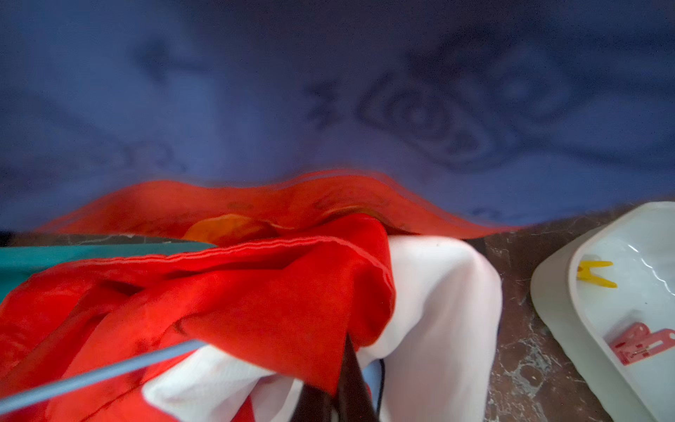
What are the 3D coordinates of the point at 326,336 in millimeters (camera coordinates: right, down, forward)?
(-2, 42, 83)

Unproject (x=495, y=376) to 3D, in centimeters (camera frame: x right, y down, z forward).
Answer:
(16.3, 15.7, 23.5)

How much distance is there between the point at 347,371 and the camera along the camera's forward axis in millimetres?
71

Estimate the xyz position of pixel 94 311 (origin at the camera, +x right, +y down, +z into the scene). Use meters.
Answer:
(-0.156, 0.064, 0.155)

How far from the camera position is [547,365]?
237 millimetres

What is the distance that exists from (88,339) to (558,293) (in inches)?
13.69

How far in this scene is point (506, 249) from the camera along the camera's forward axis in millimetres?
272

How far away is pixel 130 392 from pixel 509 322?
0.32 m

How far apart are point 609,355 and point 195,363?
292mm

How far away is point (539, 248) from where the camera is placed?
272 mm

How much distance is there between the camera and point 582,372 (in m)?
0.22

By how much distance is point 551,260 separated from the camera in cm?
23.9

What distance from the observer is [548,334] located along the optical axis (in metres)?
0.24

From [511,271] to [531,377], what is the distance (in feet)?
0.31

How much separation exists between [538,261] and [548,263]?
0.03 meters

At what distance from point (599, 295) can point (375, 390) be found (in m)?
0.27

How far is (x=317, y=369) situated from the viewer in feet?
0.23

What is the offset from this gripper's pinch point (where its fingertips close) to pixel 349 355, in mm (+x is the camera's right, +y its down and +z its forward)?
(5, -5, -17)

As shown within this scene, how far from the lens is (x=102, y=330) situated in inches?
5.24
